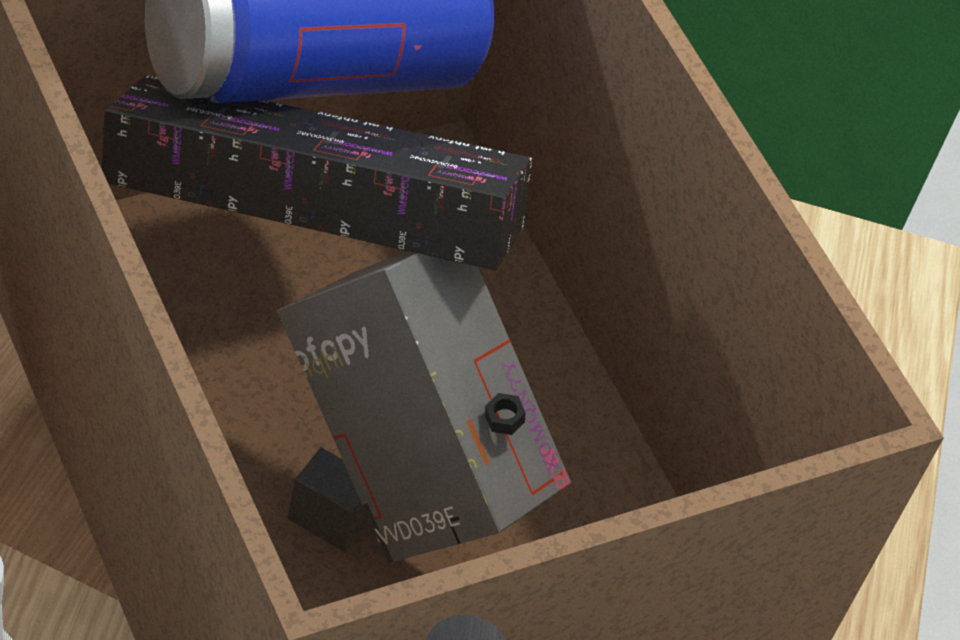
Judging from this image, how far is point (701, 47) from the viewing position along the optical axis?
1.641 meters

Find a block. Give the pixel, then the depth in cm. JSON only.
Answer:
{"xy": [327, 501], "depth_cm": 118.9}

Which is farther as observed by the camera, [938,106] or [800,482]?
[938,106]

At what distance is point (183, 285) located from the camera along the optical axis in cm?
129.6

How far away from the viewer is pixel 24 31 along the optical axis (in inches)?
43.04

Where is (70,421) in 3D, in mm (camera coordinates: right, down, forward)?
(-197, 49, 1180)

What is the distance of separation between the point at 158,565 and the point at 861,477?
12.23 inches

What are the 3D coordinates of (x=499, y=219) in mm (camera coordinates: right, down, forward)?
(9, -45, 1092)

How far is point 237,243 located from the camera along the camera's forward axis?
131.9cm

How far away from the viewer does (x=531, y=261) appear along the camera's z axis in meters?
1.346

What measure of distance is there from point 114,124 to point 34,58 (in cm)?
5.5

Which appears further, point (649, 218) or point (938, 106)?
point (938, 106)

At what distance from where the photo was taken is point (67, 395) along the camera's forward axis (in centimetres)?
117.2

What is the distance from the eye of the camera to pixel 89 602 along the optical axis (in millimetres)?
1175

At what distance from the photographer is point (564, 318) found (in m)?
1.326

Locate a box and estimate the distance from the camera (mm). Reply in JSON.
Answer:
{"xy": [319, 172], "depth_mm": 1105}

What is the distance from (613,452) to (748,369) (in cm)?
13.5

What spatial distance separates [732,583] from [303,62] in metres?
0.305

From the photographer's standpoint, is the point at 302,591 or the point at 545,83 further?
the point at 545,83
